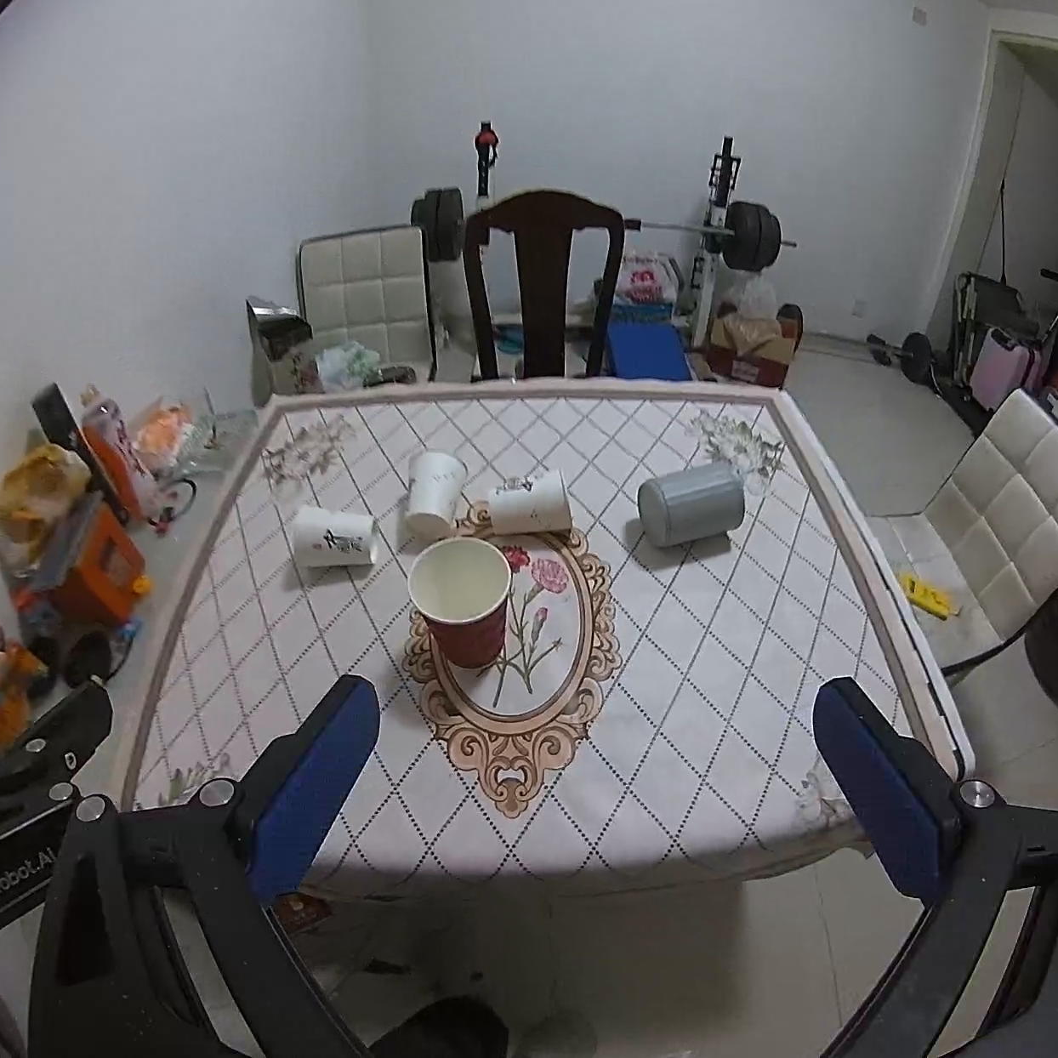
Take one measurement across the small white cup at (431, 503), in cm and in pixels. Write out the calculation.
Actual size ~ 10.4 cm
Opposite edges: (423, 539), (443, 453)
Size in the image = sqrt((443 - 423)**2 + (539 - 453)**2) = 88 px
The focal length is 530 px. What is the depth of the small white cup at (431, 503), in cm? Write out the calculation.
Depth = focal length * actual size / size in the image = 530 * 10.4 / 88 = 62.6 cm
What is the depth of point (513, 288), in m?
2.355
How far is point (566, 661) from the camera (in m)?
0.510
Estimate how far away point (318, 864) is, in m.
0.348
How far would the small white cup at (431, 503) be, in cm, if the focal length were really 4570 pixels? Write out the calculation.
Depth = focal length * actual size / size in the image = 4570 * 10.4 / 88 = 540.1 cm
